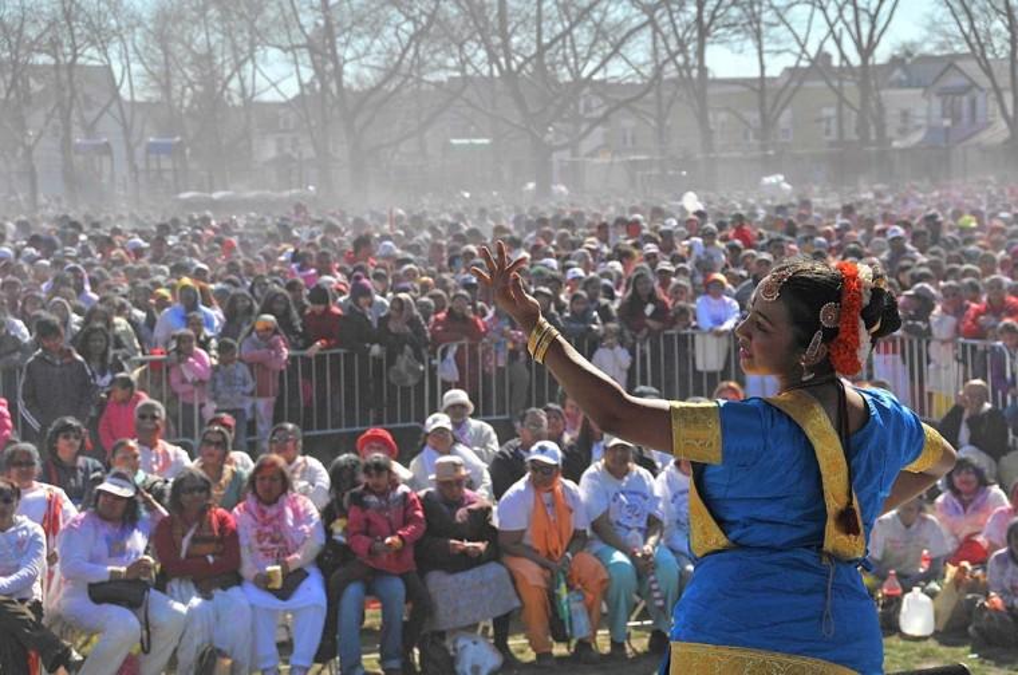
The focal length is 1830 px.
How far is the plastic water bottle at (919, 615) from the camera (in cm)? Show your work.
Edge pixels: (917, 586), (917, 638)
Real size ~ 26.8 cm
Size in the image = 638 - 586 = 52 px
Distance = focal length * real size / size in the image = 1830 * 26.8 / 52 = 943.2 cm
